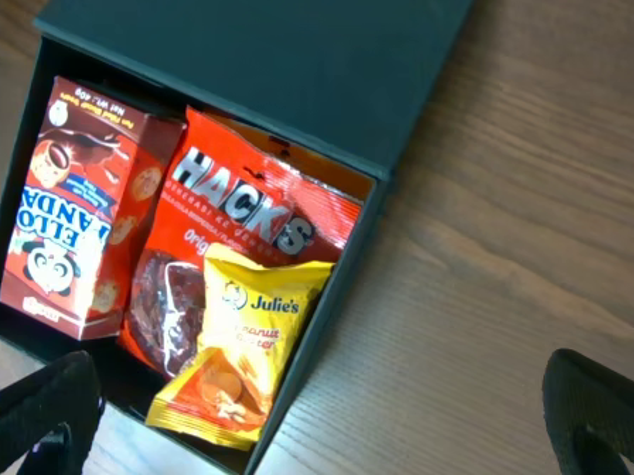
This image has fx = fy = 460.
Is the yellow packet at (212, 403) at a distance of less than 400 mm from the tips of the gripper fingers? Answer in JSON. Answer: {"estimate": true}
